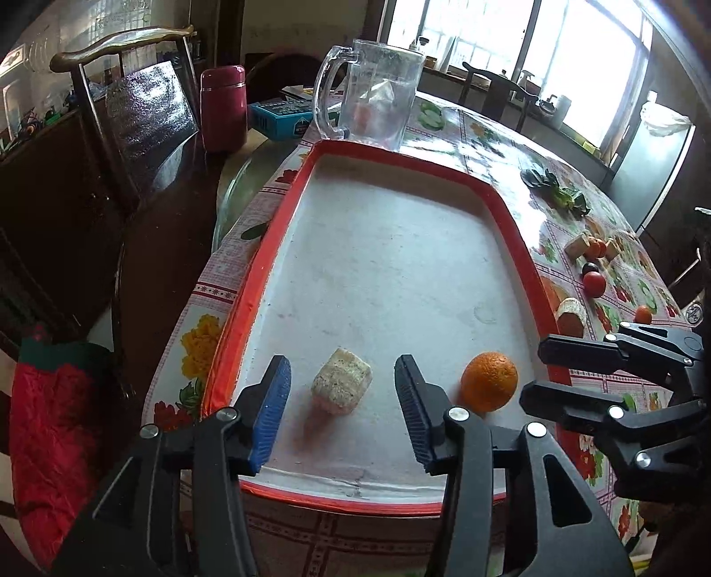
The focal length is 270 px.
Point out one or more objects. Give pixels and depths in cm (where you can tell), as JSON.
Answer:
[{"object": "pale cut fruit chunk", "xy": [341, 387], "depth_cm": 11.7}, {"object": "glass mug", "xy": [373, 93]}, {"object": "red flask", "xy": [224, 108], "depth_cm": 29.2}, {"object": "chair", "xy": [133, 111]}, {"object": "red-rimmed white tray", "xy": [400, 259], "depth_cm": 20.6}, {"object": "orange", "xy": [489, 387], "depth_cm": 12.3}]

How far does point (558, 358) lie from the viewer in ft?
0.383

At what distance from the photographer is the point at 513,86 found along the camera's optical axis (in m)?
0.938

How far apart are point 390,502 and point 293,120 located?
391 millimetres

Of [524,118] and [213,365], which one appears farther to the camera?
[524,118]

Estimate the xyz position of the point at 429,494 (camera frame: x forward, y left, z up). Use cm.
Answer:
(10.7, -4.5, -10.5)

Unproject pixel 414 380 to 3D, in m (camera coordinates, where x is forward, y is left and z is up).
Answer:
(0.097, -0.027, -0.033)

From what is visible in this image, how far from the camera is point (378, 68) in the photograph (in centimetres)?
20.1

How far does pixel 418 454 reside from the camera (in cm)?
7.5

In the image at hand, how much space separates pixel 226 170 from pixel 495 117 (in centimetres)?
149.1

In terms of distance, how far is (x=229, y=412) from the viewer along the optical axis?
0.249ft

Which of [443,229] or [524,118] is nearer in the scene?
[443,229]

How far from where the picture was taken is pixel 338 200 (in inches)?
9.35

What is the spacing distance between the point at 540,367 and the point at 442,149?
1.138ft

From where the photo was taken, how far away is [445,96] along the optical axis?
116.5 cm

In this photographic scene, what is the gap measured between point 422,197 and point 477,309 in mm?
138

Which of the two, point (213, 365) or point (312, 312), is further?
point (312, 312)

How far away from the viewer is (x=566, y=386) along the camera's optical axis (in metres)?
0.083
